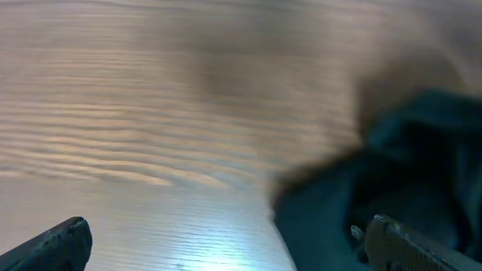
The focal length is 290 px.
Is the garment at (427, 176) inside 20 centimetres of the manipulator's finger tips?
a. No
b. Yes
Answer: a.
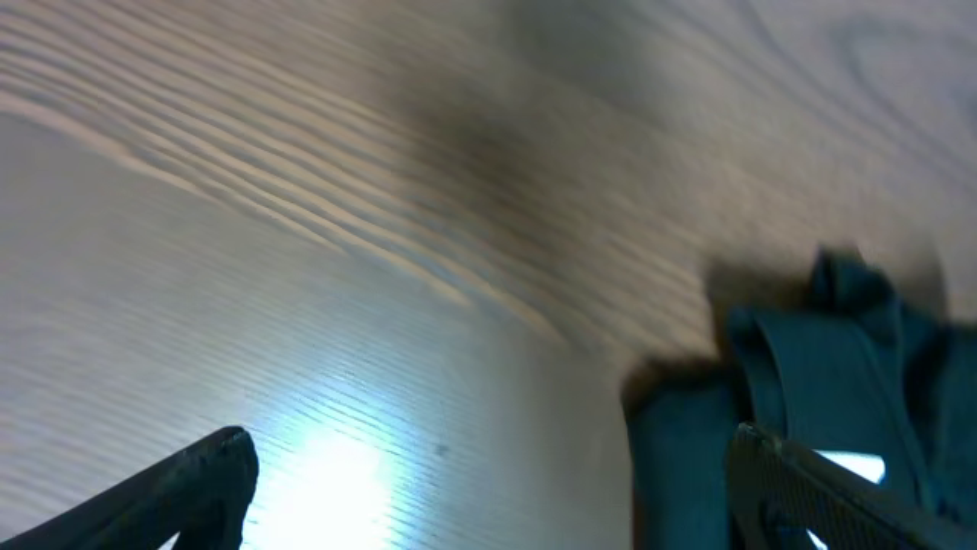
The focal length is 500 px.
Is the garment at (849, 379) inside 50 centimetres of the manipulator's finger tips?
a. Yes
b. No
Answer: a.
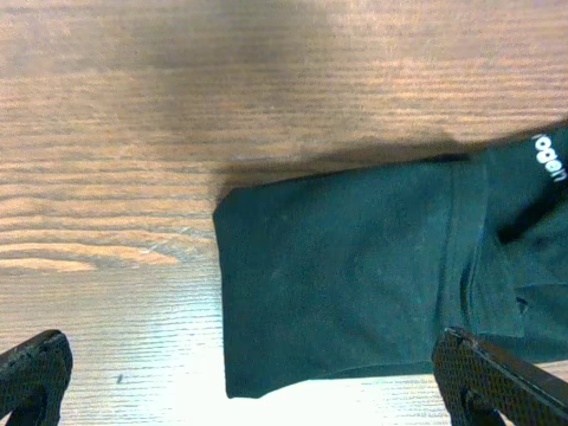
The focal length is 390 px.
Is the garment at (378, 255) inside 30 centimetres of the manipulator's finger tips?
a. No
b. Yes
Answer: b.
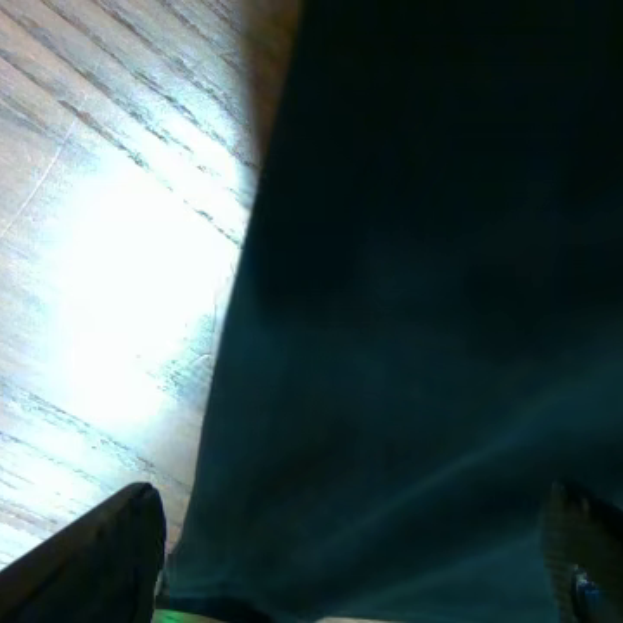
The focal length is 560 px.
Is the garment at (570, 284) inside 5 centimetres of the manipulator's finger tips?
a. Yes
b. No
Answer: b.
